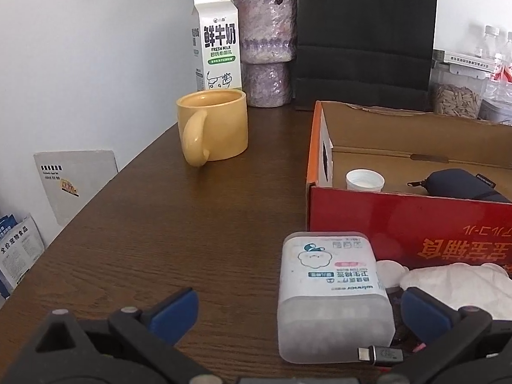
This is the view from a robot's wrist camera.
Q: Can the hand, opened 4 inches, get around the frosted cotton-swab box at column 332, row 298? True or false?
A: true
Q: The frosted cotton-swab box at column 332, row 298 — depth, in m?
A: 0.17 meters
